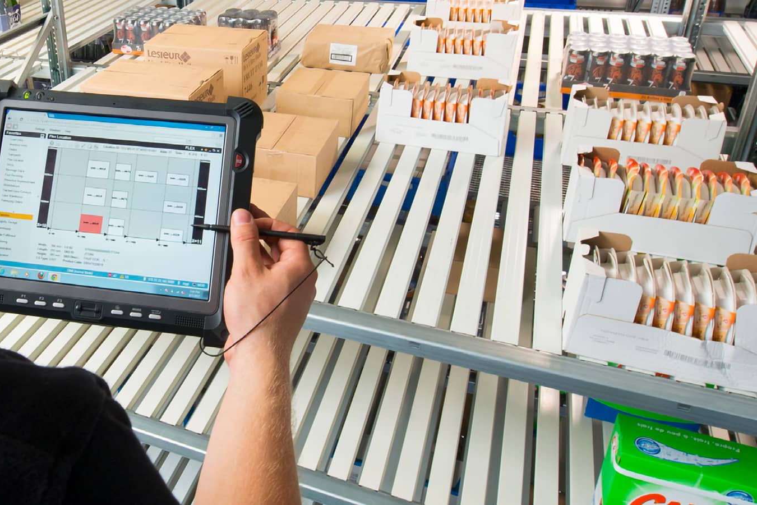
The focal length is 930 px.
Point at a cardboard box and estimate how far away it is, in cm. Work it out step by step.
Pixel: (677, 154)
Edge pixels: (564, 127), (722, 141)
Apparent span = sqrt((722 - 564)^2 + (141 - 127)^2) = 159 px
Actual span ≈ 35.2 cm
Distance from the camera = focal length * actual span / apparent span = 930 * 35.2 / 159 = 205.9 cm
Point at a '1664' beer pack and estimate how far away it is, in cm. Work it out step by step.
Pixel: (628, 62)
Edge pixels: (564, 58), (693, 65)
Apparent span = sqrt((693 - 564)^2 + (65 - 58)^2) = 129 px
Actual span ≈ 35.6 cm
Distance from the camera = focal length * actual span / apparent span = 930 * 35.6 / 129 = 256.7 cm
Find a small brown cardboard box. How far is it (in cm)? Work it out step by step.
Pixel: (158, 81)
Edge pixels: (85, 81), (223, 85)
Apparent span = sqrt((223 - 85)^2 + (85 - 81)^2) = 138 px
Actual span ≈ 31.6 cm
Distance from the camera = focal length * actual span / apparent span = 930 * 31.6 / 138 = 213.0 cm
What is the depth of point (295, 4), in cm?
344.7
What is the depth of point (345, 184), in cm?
213.9
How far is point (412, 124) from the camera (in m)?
2.253
